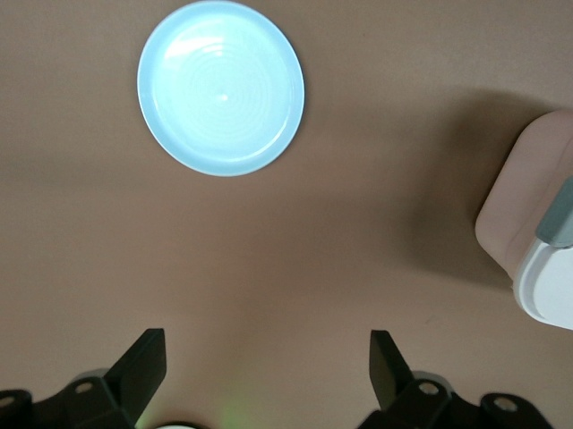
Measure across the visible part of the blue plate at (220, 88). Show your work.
Actual span ≈ 18.7 cm
Edges: (158, 25), (283, 150)
Span in the image = √((283 - 158)² + (150 - 25)²) = 177 px
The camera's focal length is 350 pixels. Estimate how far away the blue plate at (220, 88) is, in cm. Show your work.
Distance = focal length × actual span / span in the image = 350 × 18.7 / 177 = 37.0 cm
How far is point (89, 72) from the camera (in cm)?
39.0
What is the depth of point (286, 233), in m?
0.477
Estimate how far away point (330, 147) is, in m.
0.434
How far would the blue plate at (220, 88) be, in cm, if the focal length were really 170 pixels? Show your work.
Distance = focal length × actual span / span in the image = 170 × 18.7 / 177 = 18.0 cm
